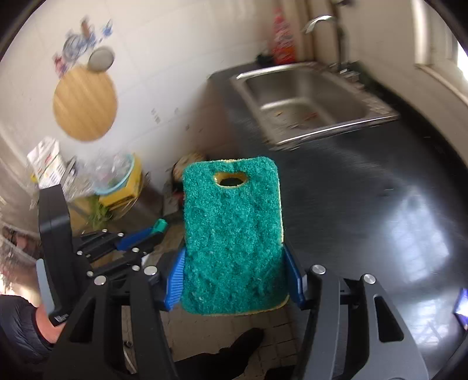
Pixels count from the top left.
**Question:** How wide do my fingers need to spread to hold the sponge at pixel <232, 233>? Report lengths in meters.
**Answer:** 0.055 meters

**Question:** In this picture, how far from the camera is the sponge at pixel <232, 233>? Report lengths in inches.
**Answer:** 3.8 inches

